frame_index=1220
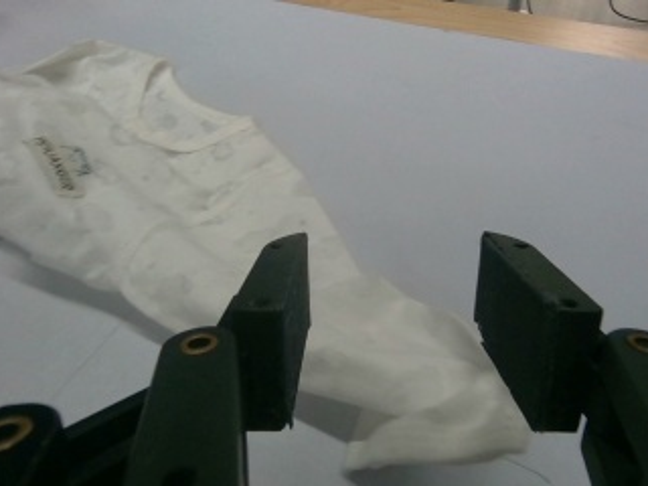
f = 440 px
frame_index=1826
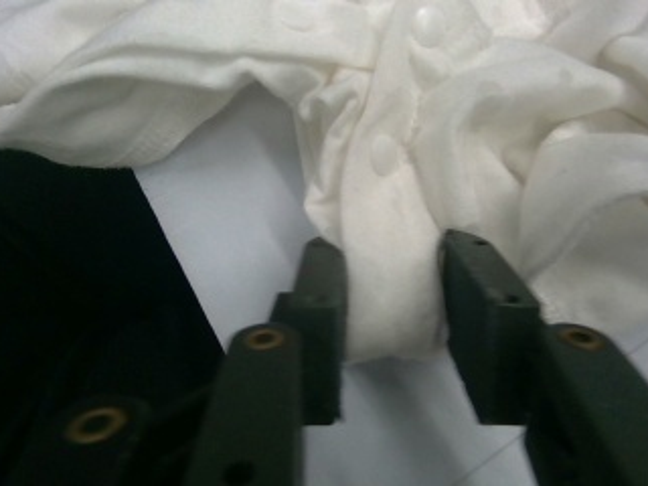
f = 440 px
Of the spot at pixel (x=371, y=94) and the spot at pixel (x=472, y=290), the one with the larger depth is the spot at pixel (x=371, y=94).
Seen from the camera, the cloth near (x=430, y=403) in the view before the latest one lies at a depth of 14.4 cm.
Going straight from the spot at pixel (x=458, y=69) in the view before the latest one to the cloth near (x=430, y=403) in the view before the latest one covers 25.8 cm.
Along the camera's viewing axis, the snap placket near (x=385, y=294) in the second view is 9.7 cm out.
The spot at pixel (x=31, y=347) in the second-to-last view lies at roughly 20.8 cm from the camera.
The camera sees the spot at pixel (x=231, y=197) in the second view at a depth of 12.9 cm.
